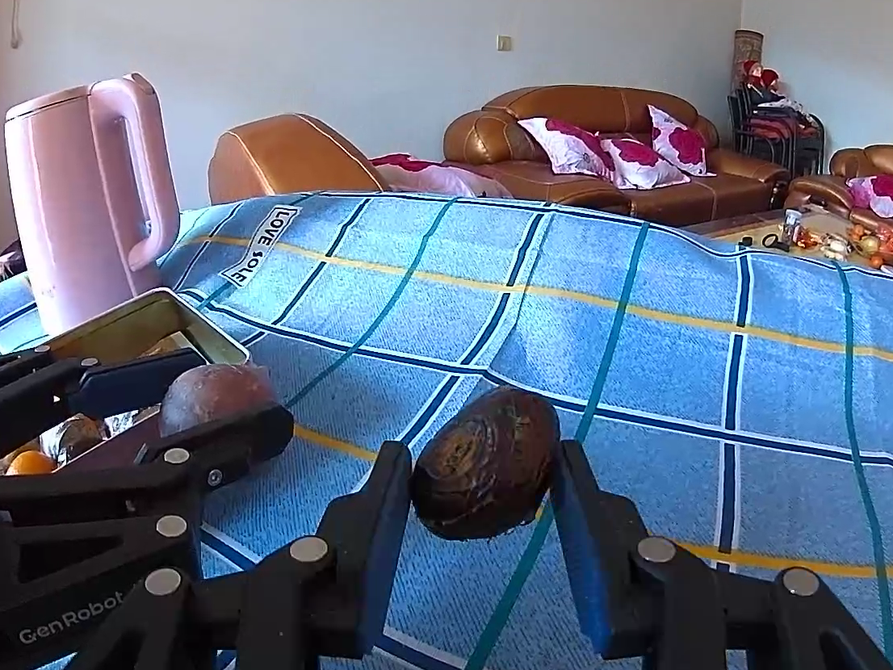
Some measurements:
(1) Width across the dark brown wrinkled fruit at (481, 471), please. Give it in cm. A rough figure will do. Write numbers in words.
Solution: Three centimetres
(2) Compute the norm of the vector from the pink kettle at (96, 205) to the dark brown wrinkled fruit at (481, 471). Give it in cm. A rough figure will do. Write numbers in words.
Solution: Forty-one centimetres
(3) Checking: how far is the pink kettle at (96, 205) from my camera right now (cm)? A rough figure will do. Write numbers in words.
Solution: Thirty-two centimetres
